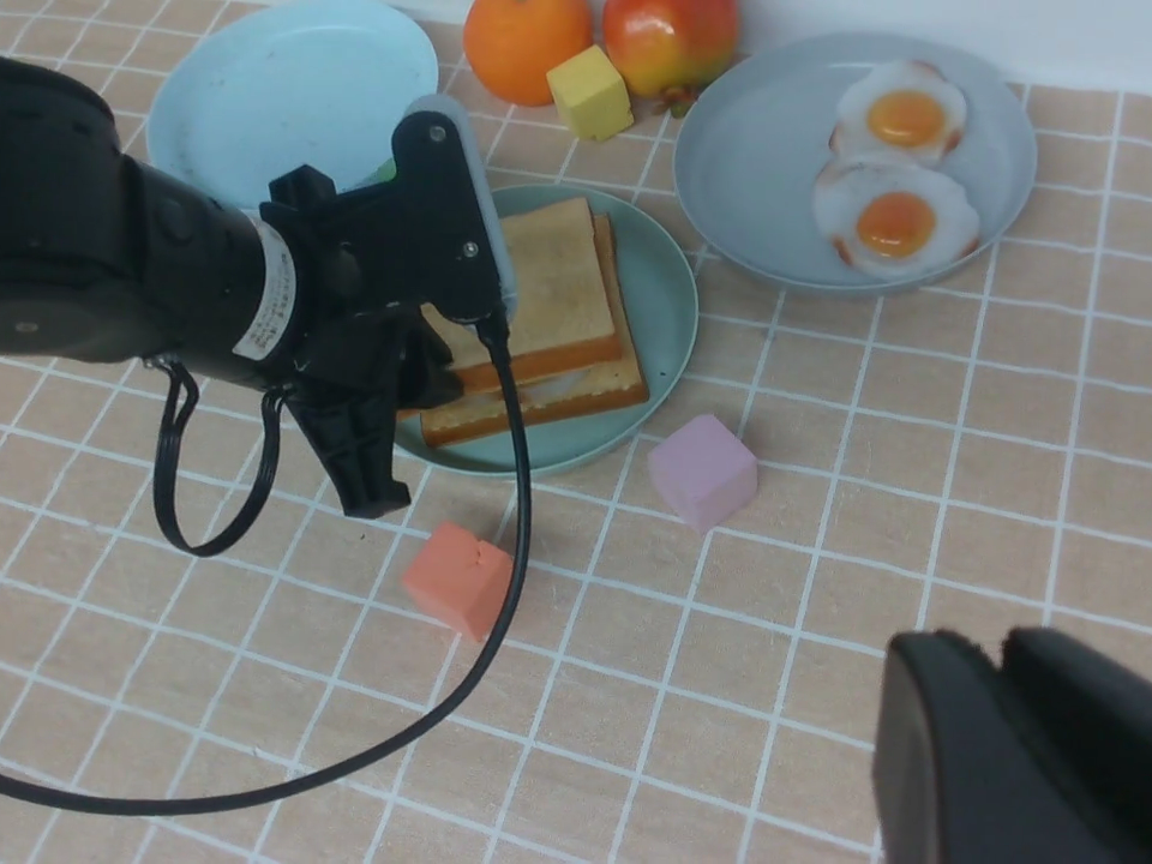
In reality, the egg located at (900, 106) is seven centimetres wide.
